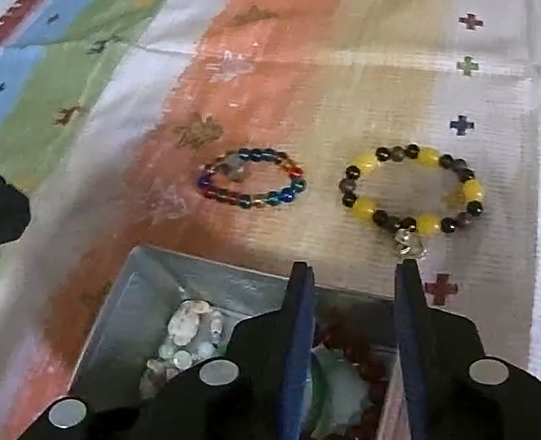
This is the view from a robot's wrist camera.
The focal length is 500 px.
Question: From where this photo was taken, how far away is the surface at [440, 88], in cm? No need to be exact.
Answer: 33

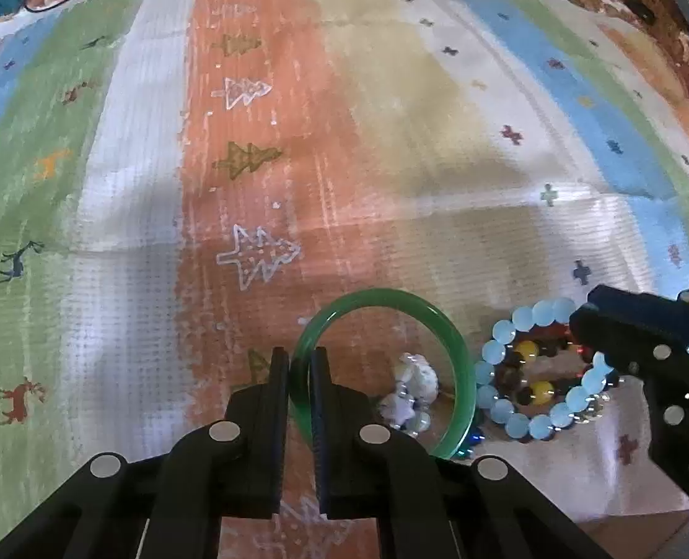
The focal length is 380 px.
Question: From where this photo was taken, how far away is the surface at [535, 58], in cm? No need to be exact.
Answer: 32

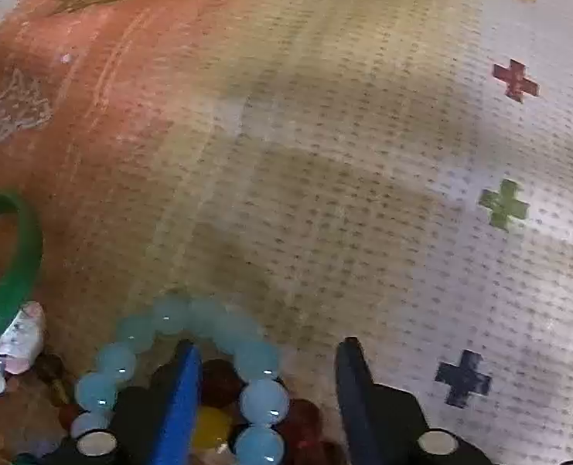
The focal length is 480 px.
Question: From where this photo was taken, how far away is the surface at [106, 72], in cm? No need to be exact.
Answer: 17

